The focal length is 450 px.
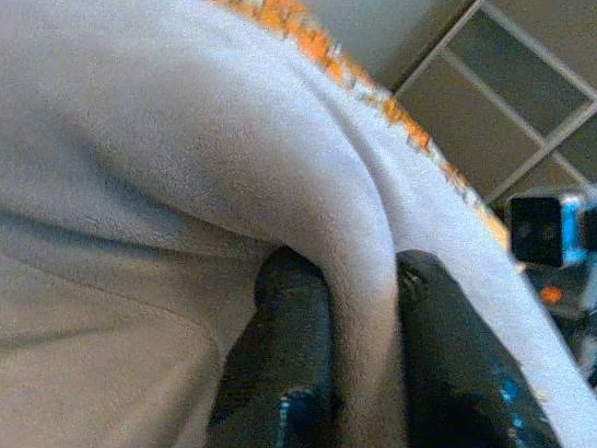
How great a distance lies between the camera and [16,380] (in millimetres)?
106

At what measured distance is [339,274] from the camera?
73 mm

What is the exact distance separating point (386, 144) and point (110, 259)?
0.076 meters

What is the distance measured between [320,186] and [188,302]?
50mm

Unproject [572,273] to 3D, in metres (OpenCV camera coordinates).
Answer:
(0.142, 0.026, 0.224)

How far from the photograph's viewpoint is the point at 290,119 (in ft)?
0.273

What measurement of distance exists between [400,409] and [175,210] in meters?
0.058

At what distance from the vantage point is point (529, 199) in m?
0.237

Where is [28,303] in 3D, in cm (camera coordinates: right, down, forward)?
(-6.7, 2.0, 11.3)

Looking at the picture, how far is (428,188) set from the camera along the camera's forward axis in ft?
0.419

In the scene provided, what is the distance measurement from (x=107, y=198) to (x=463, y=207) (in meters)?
0.099

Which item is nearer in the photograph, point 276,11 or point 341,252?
point 341,252

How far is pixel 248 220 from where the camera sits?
0.273 ft

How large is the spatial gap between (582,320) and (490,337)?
0.206 m

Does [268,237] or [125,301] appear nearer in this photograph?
[268,237]

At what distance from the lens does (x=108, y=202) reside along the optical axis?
0.311 feet

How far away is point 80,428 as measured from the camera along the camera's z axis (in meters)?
0.097

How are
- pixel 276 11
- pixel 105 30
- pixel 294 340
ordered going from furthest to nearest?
1. pixel 276 11
2. pixel 105 30
3. pixel 294 340

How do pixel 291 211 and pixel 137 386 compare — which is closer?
pixel 291 211

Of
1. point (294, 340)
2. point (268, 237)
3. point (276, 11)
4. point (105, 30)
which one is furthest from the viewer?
point (276, 11)

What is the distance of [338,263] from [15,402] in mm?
84

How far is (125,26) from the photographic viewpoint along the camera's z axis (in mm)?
107

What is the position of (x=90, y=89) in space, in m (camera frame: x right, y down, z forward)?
(-0.042, -0.027, 0.092)
